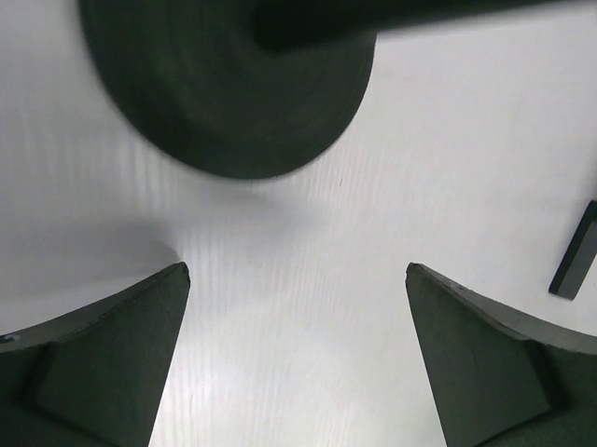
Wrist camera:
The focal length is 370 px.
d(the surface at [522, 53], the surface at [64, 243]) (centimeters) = 28.7
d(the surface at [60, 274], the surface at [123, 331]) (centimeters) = 5.3
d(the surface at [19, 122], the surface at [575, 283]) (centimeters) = 53.0
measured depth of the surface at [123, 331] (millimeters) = 95
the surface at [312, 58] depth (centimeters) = 13.9
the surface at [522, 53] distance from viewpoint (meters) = 0.243
